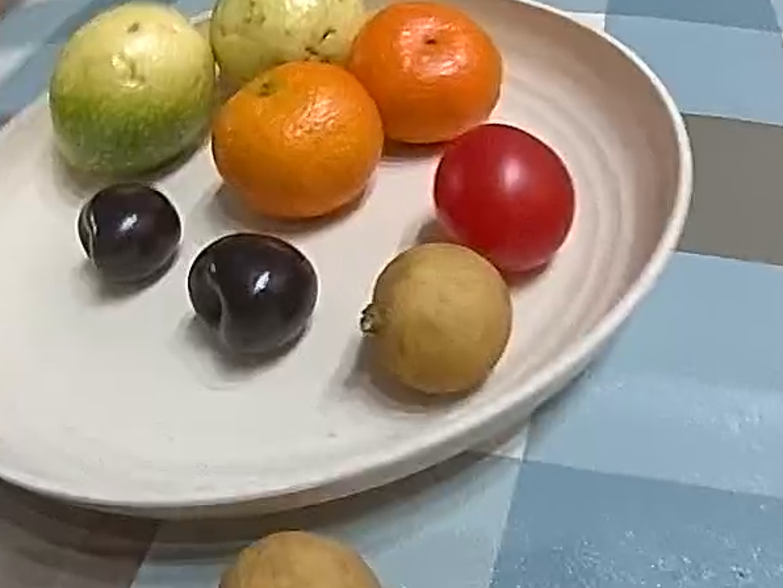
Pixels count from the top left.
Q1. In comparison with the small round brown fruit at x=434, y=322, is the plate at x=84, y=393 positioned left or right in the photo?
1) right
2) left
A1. 2) left

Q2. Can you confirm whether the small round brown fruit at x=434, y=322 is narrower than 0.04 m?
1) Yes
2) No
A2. 1) Yes

